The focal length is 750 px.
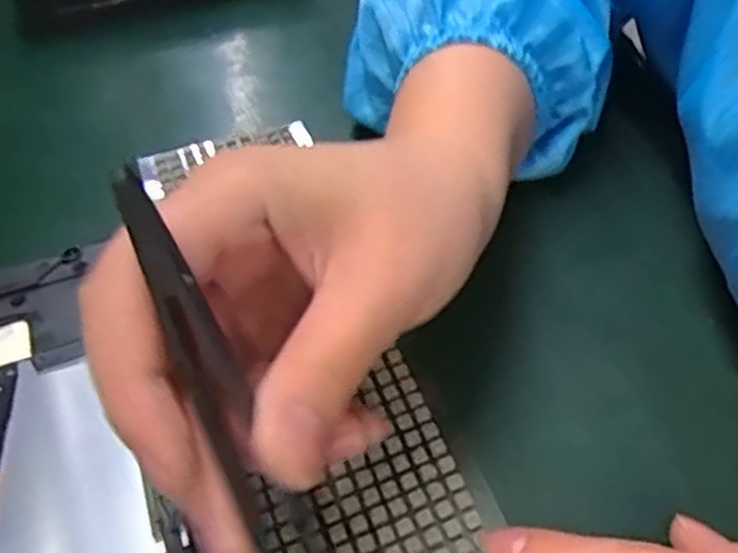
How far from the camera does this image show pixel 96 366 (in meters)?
0.154

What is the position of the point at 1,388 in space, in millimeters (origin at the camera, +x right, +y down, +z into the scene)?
(-104, 31, 228)

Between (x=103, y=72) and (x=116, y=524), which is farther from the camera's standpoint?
(x=103, y=72)

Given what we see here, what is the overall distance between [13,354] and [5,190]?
13.1 cm

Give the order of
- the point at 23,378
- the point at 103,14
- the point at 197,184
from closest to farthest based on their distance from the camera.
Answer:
the point at 197,184
the point at 23,378
the point at 103,14

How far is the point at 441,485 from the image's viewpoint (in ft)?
0.726

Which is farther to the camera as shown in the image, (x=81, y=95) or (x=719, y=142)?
(x=81, y=95)

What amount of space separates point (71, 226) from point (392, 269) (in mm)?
221

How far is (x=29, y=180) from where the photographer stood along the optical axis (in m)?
0.341

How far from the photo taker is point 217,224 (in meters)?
0.170

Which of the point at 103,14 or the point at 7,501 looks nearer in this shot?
the point at 7,501

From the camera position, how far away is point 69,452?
212 millimetres

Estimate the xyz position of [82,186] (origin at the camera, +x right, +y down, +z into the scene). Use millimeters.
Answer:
(-127, -41, 345)

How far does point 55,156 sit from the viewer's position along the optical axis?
1.135 feet

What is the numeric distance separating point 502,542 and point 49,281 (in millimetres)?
161

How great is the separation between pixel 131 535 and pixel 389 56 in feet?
0.608

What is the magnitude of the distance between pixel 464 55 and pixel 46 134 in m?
0.202

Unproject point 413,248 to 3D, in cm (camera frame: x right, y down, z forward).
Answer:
(1.1, -0.7, 17.8)

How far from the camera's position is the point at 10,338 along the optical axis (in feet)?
0.784

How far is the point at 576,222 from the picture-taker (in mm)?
285

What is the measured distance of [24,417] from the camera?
219mm

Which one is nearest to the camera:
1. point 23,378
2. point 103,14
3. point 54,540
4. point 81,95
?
point 54,540

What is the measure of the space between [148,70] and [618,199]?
0.236 metres
